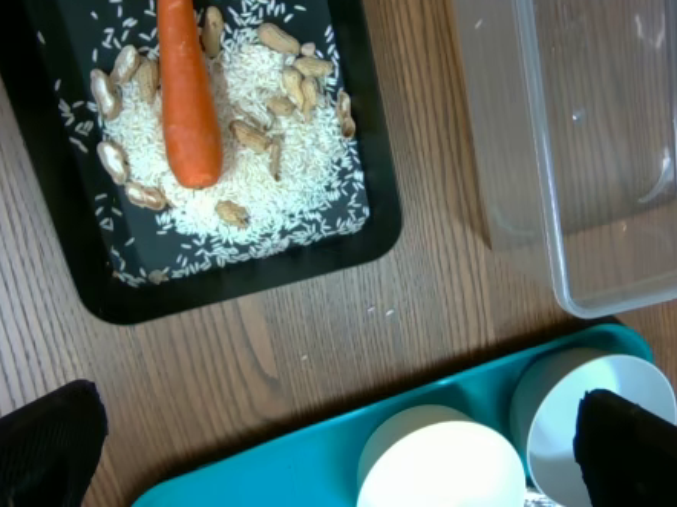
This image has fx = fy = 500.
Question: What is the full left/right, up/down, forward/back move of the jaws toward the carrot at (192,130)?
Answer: Left 8.1 cm, then up 0.3 cm, then forward 19.4 cm.

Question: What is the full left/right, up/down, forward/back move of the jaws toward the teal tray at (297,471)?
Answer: Left 3.1 cm, then down 23.6 cm, then forward 17.2 cm.

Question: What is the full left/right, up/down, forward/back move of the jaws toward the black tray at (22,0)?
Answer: Left 17.3 cm, then up 6.7 cm, then forward 22.3 cm.

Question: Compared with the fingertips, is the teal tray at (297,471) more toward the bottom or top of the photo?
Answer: Bottom.

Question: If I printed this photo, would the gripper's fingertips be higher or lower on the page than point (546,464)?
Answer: Higher.

